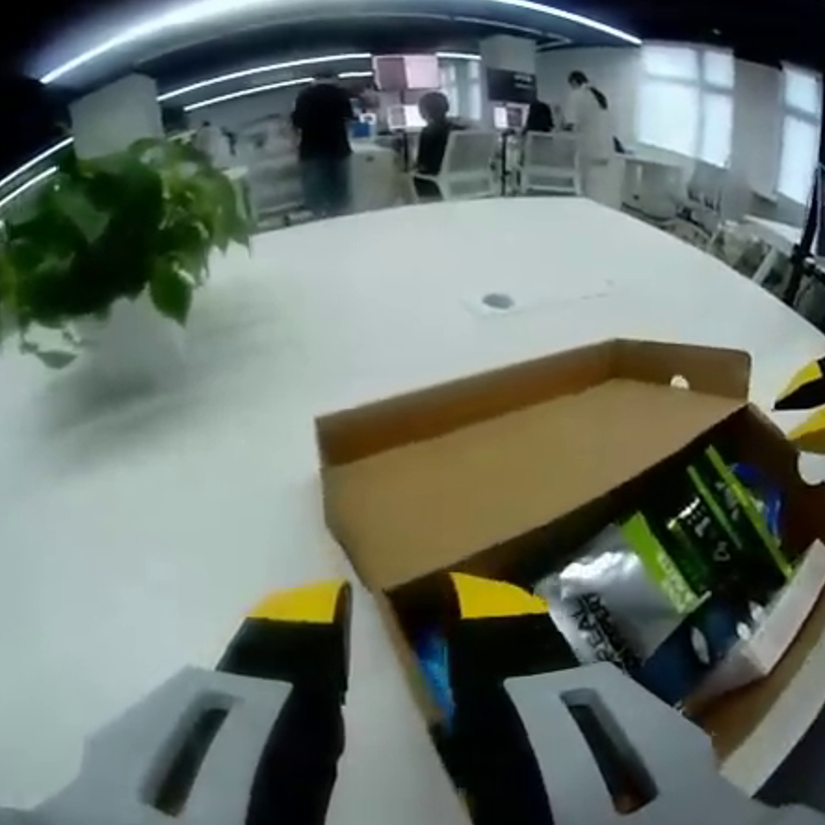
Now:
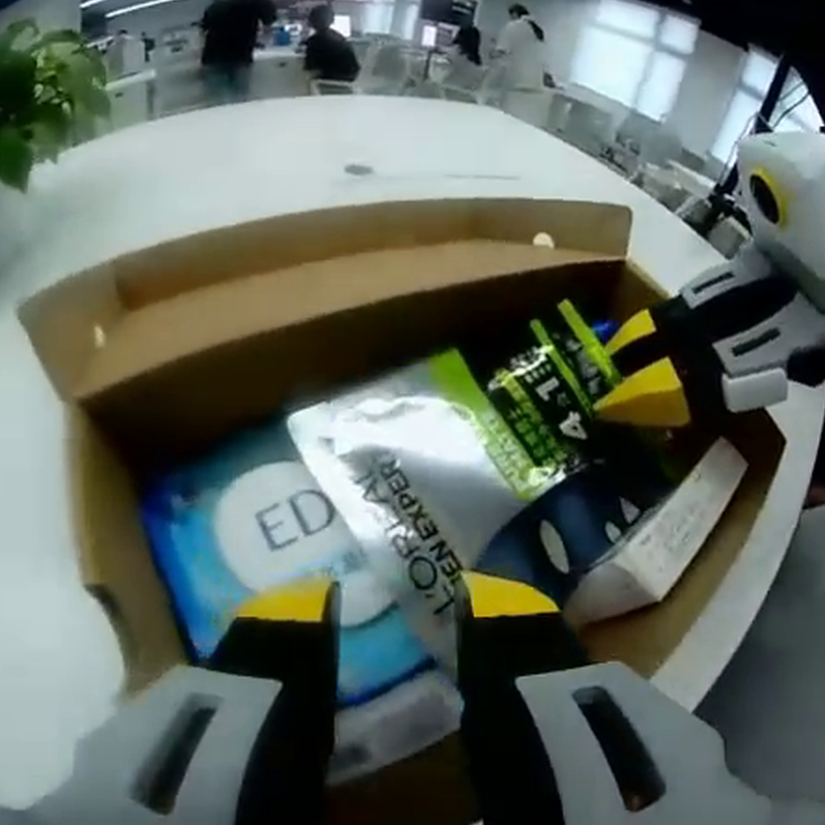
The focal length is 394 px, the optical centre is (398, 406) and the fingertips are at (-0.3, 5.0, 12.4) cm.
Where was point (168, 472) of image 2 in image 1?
[433, 625]
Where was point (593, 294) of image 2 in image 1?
[728, 438]
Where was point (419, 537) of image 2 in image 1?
[613, 649]
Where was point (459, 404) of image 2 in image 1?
[641, 551]
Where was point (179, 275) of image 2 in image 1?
[391, 432]
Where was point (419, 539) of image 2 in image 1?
[613, 650]
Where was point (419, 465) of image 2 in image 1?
[614, 600]
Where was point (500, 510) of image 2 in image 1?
[667, 624]
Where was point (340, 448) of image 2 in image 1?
[564, 594]
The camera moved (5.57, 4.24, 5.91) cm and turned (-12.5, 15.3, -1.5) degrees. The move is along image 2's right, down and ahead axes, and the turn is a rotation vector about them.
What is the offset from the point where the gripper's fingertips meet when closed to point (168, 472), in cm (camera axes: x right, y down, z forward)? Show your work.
Same point in image 1: (433, 625)
Lens distortion: too large to triangulate
Depth: about 13.9 cm
Right of the camera: about -9.4 cm
Down from the camera: about 2.7 cm
Offset = (right, down, depth) - fingertips = (-9.4, 2.7, 13.9) - (-0.3, 5.0, 12.4) = (-9.1, -2.3, 1.5) cm
Between the fingers? no
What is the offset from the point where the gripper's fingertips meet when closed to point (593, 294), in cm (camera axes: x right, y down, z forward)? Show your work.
Same point in image 1: (728, 438)
Lens distortion: too large to triangulate
Depth: about 21.3 cm
Right of the camera: about 11.9 cm
Down from the camera: about -6.8 cm
Offset = (right, down, depth) - fingertips = (11.9, -6.8, 21.3) - (-0.3, 5.0, 12.4) = (12.2, -11.8, 8.9) cm
Between the fingers? no
